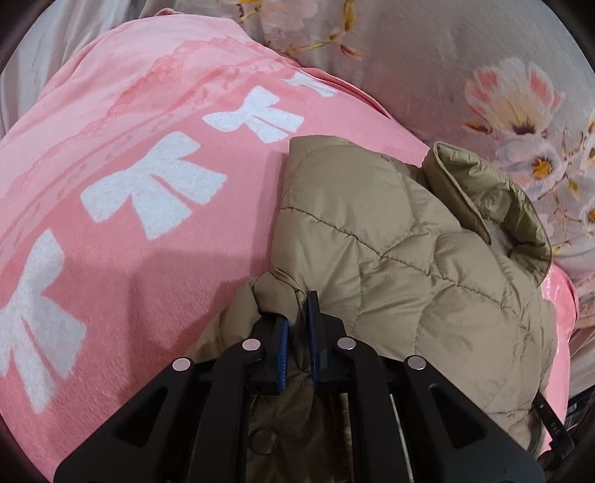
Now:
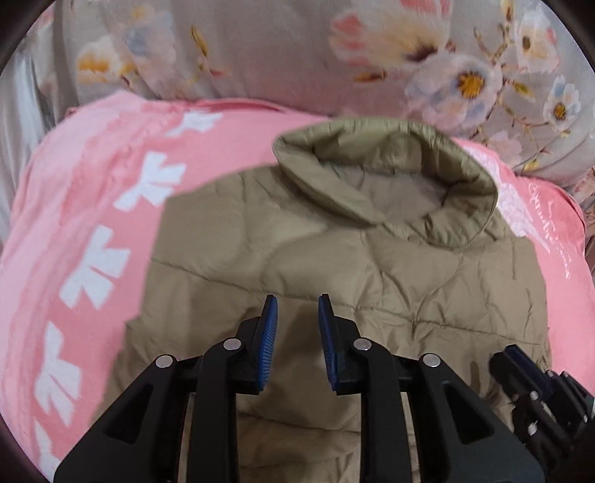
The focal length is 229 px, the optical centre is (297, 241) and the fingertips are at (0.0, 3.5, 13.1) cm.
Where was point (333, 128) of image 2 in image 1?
[471, 159]
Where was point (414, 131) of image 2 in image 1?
[513, 189]
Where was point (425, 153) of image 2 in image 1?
[511, 211]
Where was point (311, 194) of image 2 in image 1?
[459, 206]
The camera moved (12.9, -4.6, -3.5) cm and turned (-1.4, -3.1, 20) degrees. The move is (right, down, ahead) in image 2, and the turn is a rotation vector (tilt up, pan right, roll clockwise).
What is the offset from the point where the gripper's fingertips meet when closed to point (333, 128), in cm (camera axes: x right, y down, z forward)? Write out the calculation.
Same point in image 1: (471, 159)
Lens distortion: too large to triangulate
Depth by eye ≈ 22.2 cm
Right of the camera ≈ 3.8 cm
Down from the camera ≈ -12.1 cm
Offset = (right, down, depth) - fingertips = (3.8, -12.1, 22.2) - (0.0, 3.5, 13.1) = (3.8, -15.6, 9.1) cm
Between the fingers? no
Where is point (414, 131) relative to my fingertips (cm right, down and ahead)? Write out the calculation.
Same point in image 1: (513, 189)
Lens distortion: too large to triangulate
Depth by eye ≈ 22.1 cm
Right of the camera ≈ 13.8 cm
Down from the camera ≈ -12.9 cm
Offset = (right, down, depth) - fingertips = (13.8, -12.9, 22.1) - (0.0, 3.5, 13.1) = (13.8, -16.4, 9.0) cm
Between the fingers? no
